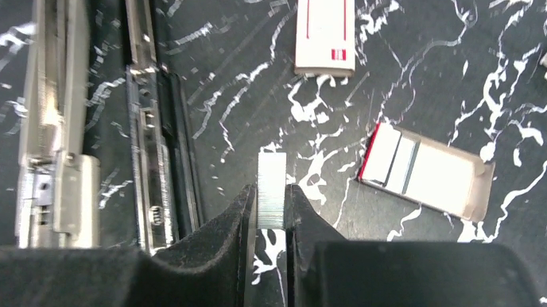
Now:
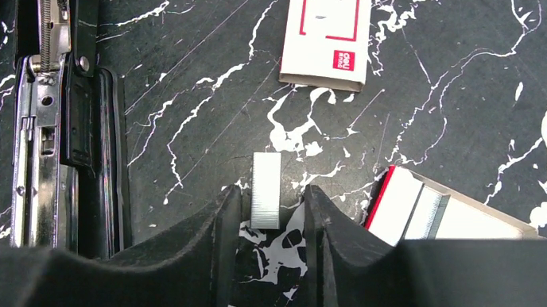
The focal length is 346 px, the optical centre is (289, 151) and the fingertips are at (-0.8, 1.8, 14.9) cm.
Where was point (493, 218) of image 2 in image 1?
[452, 156]
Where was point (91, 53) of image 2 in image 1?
[166, 62]
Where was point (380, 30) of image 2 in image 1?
[363, 33]
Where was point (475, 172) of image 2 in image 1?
[439, 125]
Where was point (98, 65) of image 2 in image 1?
[168, 71]
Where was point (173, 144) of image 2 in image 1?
[224, 121]
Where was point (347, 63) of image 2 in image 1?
[341, 56]
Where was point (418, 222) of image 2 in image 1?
[399, 163]
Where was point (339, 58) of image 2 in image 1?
[335, 53]
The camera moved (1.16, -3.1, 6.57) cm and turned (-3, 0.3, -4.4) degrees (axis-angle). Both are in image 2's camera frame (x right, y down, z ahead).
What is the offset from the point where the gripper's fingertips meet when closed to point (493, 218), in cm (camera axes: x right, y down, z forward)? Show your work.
Same point in image 1: (452, 156)
Lens distortion: small
Corrected for the turn = (452, 156) rotated by (3, -0.3, 4.4) degrees = (450, 150)
Parallax in y = 150 - 218 = -68 px
Pixels from centre = 150 - 151 = -1 px
Depth = (focal length * move down - pixels from centre * move ahead) / parallax = (346 * (-3.1) - (-1) * 6.57) / (-68) = (-1072.6 - (-6.57)) / (-68) = -1066.03 / (-68) = 15.7 cm
Right of the camera = (x - centre x) * depth / focal length = (493 - 289) * 15.7 / 346 = 9.3 cm
Down from the camera = (y - centre y) * depth / focal length = (218 - 151) * 15.7 / 346 = 3.0 cm
Offset = (right, down, depth) - fingertips = (9.3, 3.0, 15.7) - (-0.8, 1.8, 14.9) = (10.1, 1.2, 0.8) cm
Between the fingers? no
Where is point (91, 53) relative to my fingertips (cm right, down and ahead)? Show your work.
Same point in image 1: (166, 62)
Lens distortion: small
Corrected for the turn = (166, 62) rotated by (3, -0.3, 4.4) degrees = (170, 33)
Parallax in x = 170 - 91 = 79 px
Pixels from centre = 170 - 289 = -119 px
Depth = (focal length * move right - pixels from centre * move ahead) / parallax = (346 * 1.16 - (-119) * 6.57) / 79 = (401.36 - (-781.83)) / 79 = 1183.19 / 79 = 15.0 cm
Right of the camera = (x - centre x) * depth / focal length = (91 - 289) * 15.0 / 346 = -8.6 cm
Down from the camera = (y - centre y) * depth / focal length = (53 - 151) * 15.0 / 346 = -4.2 cm
Offset = (right, down, depth) - fingertips = (-8.6, -4.2, 15.0) - (-0.8, 1.8, 14.9) = (-7.8, -6.0, 0.1) cm
Between the fingers? no
